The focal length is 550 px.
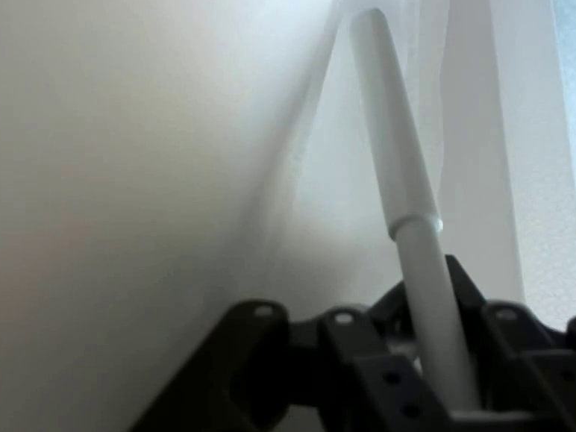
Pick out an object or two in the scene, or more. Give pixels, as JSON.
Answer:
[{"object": "slim white rod", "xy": [395, 125]}]

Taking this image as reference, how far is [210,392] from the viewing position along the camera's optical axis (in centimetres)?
9.9

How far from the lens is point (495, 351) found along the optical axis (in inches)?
4.40

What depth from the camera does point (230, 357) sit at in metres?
0.109

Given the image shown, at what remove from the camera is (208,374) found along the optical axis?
0.342 feet

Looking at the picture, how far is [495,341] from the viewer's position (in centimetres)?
11.3

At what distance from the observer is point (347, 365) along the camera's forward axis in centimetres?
10.0

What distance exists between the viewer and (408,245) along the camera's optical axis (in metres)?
0.144

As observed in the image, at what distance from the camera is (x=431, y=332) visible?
0.119 metres

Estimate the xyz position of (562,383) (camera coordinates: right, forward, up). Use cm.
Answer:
(4.8, 9.1, -2.9)
